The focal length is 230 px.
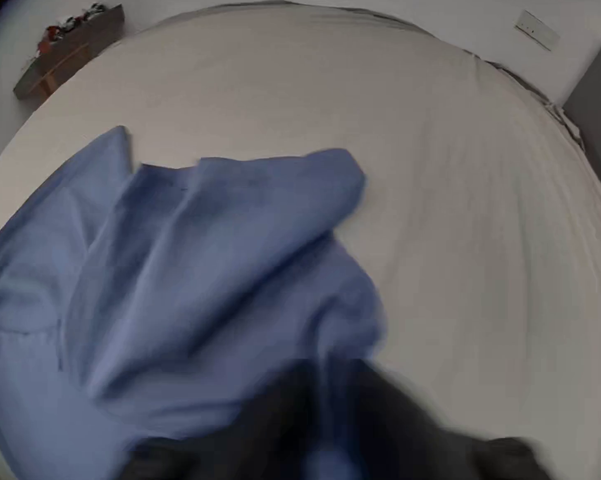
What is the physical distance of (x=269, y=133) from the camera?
0.183 meters

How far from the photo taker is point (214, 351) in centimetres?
11.2

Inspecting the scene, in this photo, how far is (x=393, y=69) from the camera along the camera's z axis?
274 mm

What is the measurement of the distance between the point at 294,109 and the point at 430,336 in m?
0.215

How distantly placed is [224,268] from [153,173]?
111 millimetres

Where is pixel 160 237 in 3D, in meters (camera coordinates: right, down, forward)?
(-0.092, -0.003, 0.138)

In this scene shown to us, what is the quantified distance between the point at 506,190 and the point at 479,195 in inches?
1.99

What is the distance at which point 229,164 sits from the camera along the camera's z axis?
0.160 meters

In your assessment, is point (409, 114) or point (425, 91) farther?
point (425, 91)

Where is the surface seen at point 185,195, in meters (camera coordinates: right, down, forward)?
(-0.081, -0.032, 0.153)

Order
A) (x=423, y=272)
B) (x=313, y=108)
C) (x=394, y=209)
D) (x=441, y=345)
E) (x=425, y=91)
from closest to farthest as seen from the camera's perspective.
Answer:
1. (x=441, y=345)
2. (x=423, y=272)
3. (x=394, y=209)
4. (x=313, y=108)
5. (x=425, y=91)

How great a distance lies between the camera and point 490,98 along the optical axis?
288 millimetres

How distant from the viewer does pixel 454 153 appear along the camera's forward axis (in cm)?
18.4

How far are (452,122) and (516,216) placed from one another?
0.435ft

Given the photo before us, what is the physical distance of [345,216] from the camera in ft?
0.474

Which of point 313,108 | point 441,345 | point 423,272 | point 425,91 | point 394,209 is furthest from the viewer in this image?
point 425,91

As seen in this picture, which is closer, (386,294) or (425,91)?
(386,294)

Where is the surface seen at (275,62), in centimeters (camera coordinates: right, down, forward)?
(-4.2, -24.1, 26.3)

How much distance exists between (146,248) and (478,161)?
294 mm

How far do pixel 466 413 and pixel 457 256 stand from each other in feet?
0.336

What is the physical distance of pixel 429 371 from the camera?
100 millimetres

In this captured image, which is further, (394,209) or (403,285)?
(394,209)

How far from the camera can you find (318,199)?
0.145 metres
